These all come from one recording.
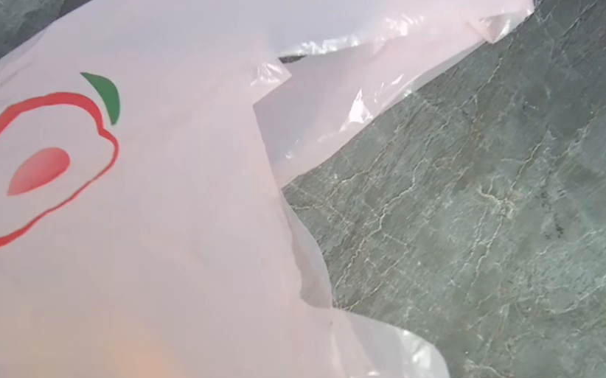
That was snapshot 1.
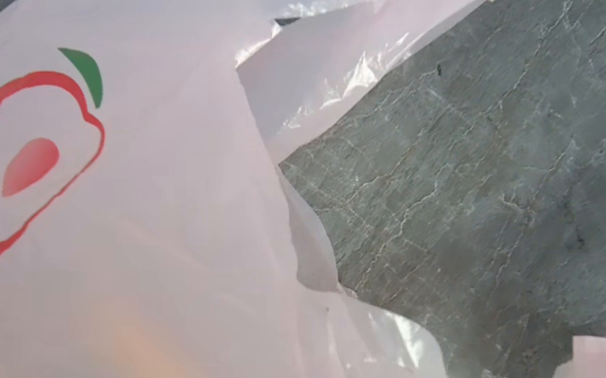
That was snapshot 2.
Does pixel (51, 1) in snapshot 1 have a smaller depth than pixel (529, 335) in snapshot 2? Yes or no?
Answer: no
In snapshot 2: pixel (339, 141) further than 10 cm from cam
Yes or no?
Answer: yes
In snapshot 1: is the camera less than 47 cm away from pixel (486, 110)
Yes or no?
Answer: yes
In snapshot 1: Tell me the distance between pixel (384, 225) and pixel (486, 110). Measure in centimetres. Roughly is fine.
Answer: 8 cm
